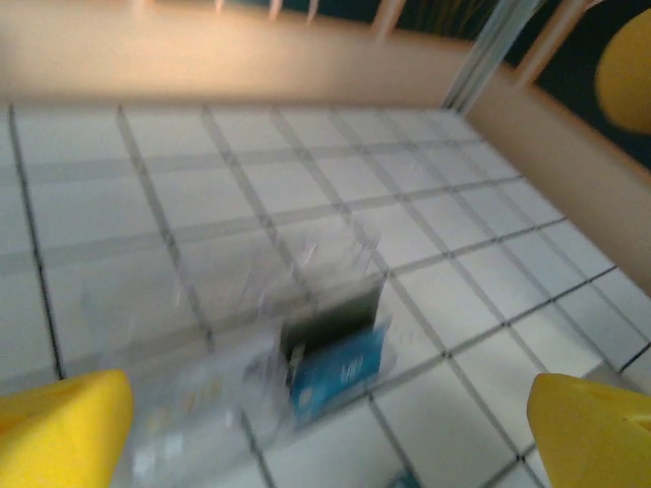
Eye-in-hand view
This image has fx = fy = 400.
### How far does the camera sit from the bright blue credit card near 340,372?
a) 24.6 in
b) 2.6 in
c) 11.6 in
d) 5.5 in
c

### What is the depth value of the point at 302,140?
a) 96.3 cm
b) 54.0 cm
b

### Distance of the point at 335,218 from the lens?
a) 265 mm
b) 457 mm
b

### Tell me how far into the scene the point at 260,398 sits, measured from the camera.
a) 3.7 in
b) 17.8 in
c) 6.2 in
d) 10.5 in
d

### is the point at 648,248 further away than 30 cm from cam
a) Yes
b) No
a

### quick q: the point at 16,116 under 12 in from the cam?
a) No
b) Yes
a

